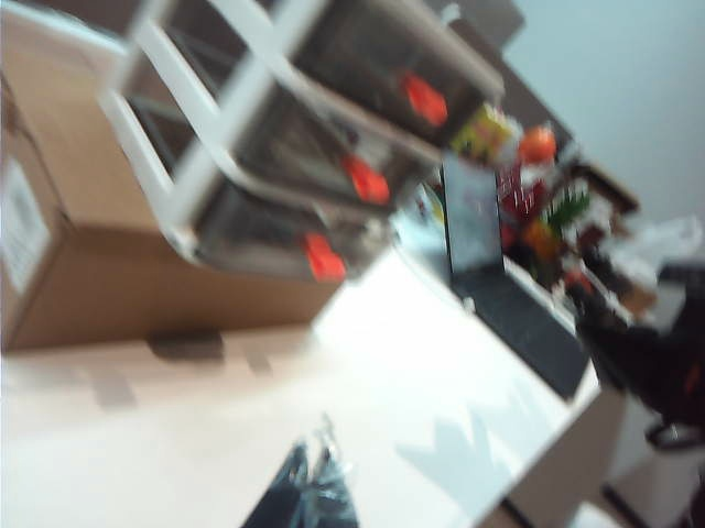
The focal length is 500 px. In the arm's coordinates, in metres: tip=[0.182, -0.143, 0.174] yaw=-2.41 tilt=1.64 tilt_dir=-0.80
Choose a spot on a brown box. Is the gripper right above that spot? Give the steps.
Brown box: pixel (91, 270)
Where the gripper would land: below the image
Gap right in the image ≈ -0.087 m
Gap up in the image ≈ 0.148 m
Image right, in the arm's axes = (cos(yaw), sin(yaw)) = (cos(-2.41), sin(-2.41)) = (-0.744, -0.668)
Image up, in the arm's axes = (-sin(yaw), cos(yaw)) = (0.668, -0.744)
Move = gap right × image right + gap up × image up = -0.087 × (-0.744, -0.668) + 0.148 × (0.668, -0.744) = (0.164, -0.052) m
Goal = tip + move = (0.182, -0.143) + (0.164, -0.052) = (0.346, -0.195) m
Length of the move = √(0.164² + (-0.052)²) = 0.172 m
Lined up (within 0.02 m)? 0.172 ≥ 0.02, so no
